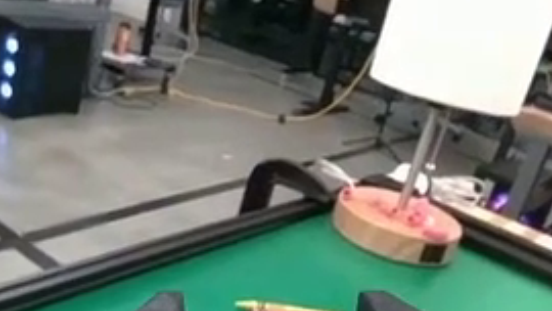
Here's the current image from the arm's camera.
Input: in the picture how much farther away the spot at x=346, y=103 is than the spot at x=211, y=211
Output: 5.3 ft.
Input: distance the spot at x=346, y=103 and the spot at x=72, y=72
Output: 5.7 ft.
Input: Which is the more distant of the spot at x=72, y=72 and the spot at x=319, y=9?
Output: The spot at x=319, y=9.
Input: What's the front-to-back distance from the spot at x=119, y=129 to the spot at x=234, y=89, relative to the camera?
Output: 3.5 ft.
